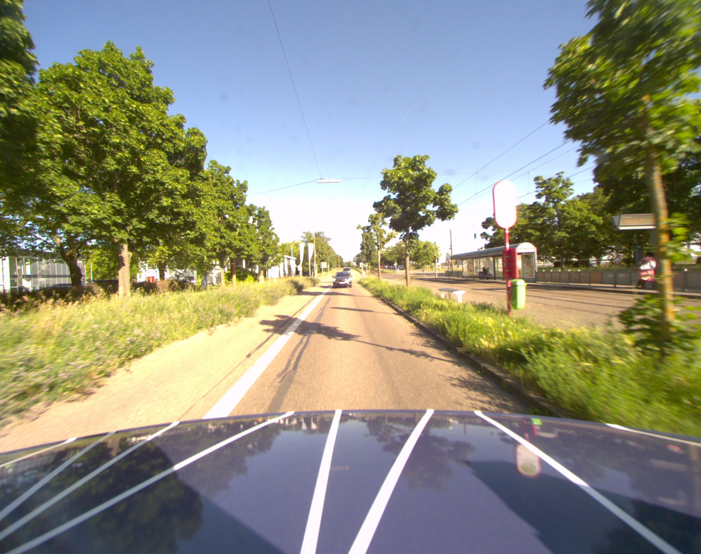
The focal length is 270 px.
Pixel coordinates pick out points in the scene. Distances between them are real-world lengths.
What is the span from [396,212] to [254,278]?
3096 cm

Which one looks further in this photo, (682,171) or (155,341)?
(682,171)

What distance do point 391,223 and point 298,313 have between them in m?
7.08

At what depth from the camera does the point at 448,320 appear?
264 inches

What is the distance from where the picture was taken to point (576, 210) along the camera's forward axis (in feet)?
117

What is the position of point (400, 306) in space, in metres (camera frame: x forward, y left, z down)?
(10.80, -1.95, 1.16)

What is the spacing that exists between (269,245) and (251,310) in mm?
29415

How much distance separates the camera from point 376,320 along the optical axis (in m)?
9.07

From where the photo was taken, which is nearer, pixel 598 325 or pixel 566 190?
pixel 598 325

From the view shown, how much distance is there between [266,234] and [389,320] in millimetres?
30249

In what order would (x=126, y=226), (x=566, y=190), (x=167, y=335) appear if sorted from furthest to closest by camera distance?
(x=566, y=190), (x=126, y=226), (x=167, y=335)

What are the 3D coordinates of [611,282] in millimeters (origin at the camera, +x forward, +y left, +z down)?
(15013, -13795, 281)

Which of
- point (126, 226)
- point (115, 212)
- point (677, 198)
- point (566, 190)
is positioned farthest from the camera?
point (566, 190)

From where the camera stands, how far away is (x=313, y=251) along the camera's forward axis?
257 ft

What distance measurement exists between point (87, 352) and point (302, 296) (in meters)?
14.4

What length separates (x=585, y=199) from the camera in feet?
128

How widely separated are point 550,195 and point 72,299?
49.2 metres

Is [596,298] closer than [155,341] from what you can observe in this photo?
No

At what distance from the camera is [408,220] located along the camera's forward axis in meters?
13.6

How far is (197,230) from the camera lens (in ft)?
48.3

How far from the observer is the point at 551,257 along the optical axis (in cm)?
4906

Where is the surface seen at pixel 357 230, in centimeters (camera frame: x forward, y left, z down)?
(2583, -62, -443)

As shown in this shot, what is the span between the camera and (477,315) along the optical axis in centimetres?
754
